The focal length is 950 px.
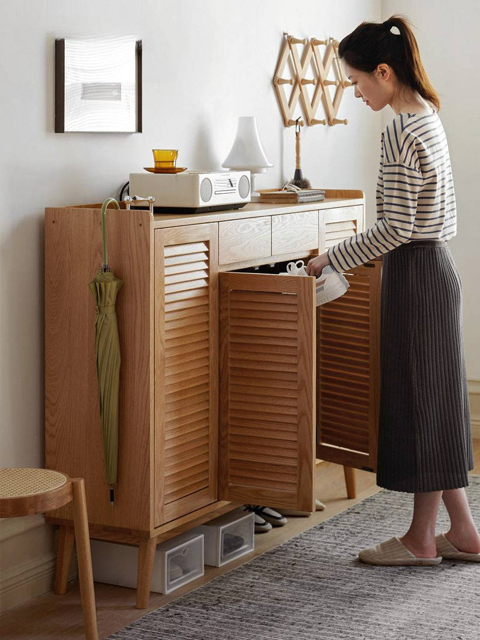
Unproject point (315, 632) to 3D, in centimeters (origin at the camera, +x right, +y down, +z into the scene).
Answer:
(18, 75, 229)

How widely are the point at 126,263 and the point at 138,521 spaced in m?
0.65

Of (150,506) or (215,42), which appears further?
(215,42)

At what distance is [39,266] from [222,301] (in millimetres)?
499

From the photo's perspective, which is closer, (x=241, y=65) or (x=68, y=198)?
(x=68, y=198)

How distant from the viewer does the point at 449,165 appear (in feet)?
8.52

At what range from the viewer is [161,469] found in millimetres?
2418

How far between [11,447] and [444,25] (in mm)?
2898

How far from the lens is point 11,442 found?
2441 mm

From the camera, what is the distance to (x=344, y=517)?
3162mm

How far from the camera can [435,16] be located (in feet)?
14.1

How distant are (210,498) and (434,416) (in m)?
0.66

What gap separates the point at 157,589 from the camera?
2.55 metres

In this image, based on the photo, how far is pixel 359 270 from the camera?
9.99 feet

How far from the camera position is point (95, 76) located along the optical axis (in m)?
2.63

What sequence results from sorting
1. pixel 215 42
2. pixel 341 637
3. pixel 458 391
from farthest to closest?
pixel 215 42 → pixel 458 391 → pixel 341 637

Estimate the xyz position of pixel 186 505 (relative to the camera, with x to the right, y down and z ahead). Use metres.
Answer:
(-0.14, 0.49, 2.53)

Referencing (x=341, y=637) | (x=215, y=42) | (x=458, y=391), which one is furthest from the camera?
(x=215, y=42)

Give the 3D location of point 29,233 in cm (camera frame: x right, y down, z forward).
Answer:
(-54, -22, 244)

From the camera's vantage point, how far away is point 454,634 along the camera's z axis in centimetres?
229

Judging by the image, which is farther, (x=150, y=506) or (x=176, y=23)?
(x=176, y=23)

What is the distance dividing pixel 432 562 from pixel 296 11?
2.14 m

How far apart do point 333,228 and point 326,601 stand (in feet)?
4.18
